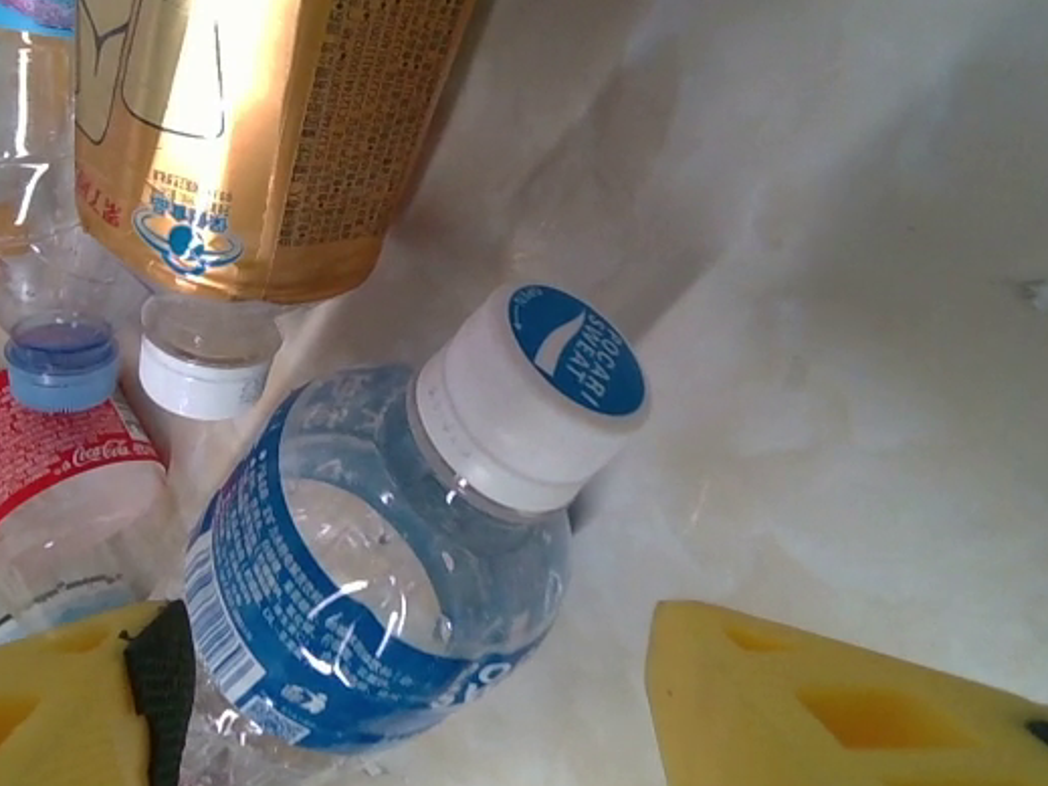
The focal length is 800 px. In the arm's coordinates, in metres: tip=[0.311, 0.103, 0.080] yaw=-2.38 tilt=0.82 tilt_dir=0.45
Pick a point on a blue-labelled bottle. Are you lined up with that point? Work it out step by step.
Blue-labelled bottle: pixel (374, 595)
Going straight down, the gripper lands at: (694, 476)
Error right in the picture ≈ -0.022 m
Error up in the picture ≈ -0.009 m
Picture right, in the arm's axes = (cos(yaw), sin(yaw)) = (cos(-2.38), sin(-2.38)) = (-0.724, -0.690)
Picture up, in the arm's axes = (-sin(yaw), cos(yaw)) = (0.690, -0.724)
Move = error right · picture right + error up · picture up = -0.022 · (-0.724, -0.690) + (-0.009) · (0.690, -0.724) = (0.010, 0.022) m
New position = tip + move = (0.311, 0.103) + (0.010, 0.022) = (0.321, 0.125) m
Length of the move = √(0.010² + 0.022²) = 0.024 m
Lined up (within 0.02 m)? 0.024 ≥ 0.02, so no
